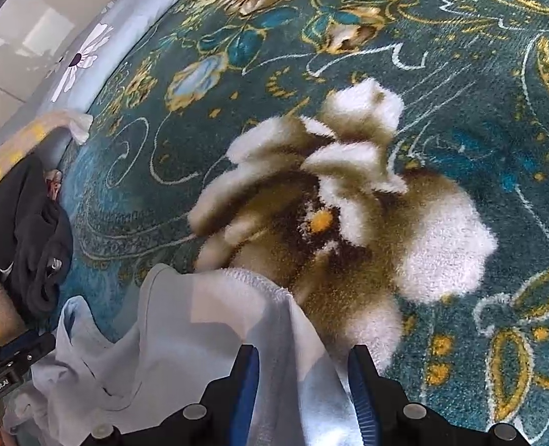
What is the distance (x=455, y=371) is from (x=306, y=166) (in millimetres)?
121

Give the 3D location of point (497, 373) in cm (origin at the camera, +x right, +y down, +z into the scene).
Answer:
(8.4, 5.4, 8.5)

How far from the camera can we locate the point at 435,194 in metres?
0.122

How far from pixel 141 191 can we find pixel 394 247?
20.5cm

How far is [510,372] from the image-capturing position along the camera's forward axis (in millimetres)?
82

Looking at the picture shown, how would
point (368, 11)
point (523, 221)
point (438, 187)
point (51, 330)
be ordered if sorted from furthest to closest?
1. point (51, 330)
2. point (368, 11)
3. point (438, 187)
4. point (523, 221)

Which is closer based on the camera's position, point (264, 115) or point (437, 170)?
point (437, 170)

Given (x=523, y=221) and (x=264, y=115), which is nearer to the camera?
(x=523, y=221)

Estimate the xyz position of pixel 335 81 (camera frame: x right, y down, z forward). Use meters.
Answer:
(0.035, -0.089, 0.175)

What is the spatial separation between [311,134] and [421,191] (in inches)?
2.79

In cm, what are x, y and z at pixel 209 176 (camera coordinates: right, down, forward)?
(-4.3, -3.1, 20.1)

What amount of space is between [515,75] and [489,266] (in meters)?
0.113

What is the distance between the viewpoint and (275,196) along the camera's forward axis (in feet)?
0.542

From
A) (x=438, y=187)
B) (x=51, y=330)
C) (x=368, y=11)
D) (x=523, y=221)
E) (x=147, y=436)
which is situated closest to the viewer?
(x=147, y=436)

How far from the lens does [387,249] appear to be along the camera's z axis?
125 millimetres

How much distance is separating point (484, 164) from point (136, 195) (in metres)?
0.247

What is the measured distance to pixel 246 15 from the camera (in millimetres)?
270

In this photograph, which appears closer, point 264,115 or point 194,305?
point 194,305

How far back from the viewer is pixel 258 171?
0.179m

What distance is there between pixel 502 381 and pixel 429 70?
0.160 metres

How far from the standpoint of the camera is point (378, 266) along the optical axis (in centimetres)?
12.4

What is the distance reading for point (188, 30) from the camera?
33.6 centimetres

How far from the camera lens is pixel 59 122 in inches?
12.92
